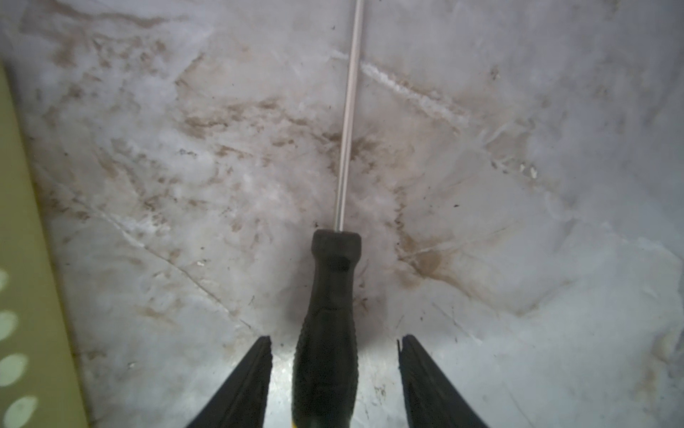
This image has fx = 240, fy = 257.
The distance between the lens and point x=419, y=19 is 4.3 in.
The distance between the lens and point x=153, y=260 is 4.2 in.
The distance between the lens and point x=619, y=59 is 4.4 in.
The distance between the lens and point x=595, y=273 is 4.5 in.
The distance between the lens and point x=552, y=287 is 4.5 in.
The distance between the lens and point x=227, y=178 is 4.2 in.
